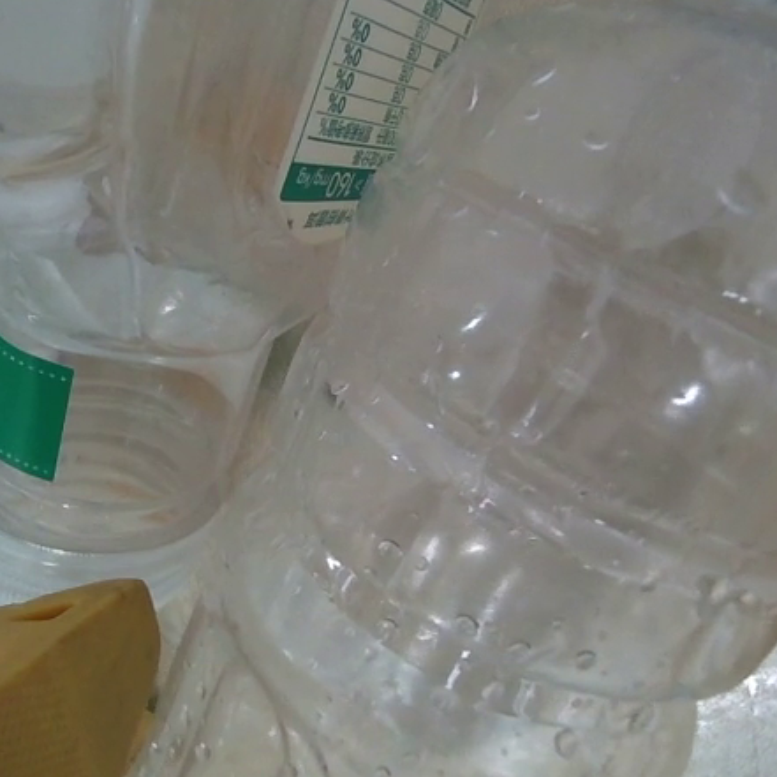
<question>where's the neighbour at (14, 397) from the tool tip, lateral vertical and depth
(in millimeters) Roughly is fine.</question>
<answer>left by 60, up by 28 and forward by 10</answer>
